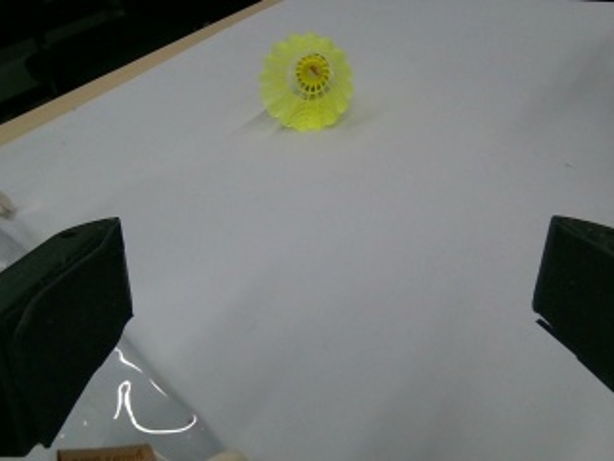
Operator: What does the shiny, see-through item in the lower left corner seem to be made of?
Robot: It seems to be made of clear plastic.
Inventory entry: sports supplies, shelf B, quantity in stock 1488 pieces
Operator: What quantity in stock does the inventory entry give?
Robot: 1488 pieces
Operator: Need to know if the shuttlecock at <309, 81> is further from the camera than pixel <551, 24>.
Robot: Nope.
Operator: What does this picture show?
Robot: It shows a gripper's view of a white table with a yellow-green shuttlecock on it and a clear, shiny item in the lower left corner.
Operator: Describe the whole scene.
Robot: A bright yellow-green shuttlecock rests on a white tabletop with a light tan edge. Two dark gripper fingers reach in from the left and right sides. Some clear, shiny material and a bit of brown are visible at the lower left.
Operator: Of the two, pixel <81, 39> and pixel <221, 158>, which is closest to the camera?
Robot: Pixel <221, 158>.
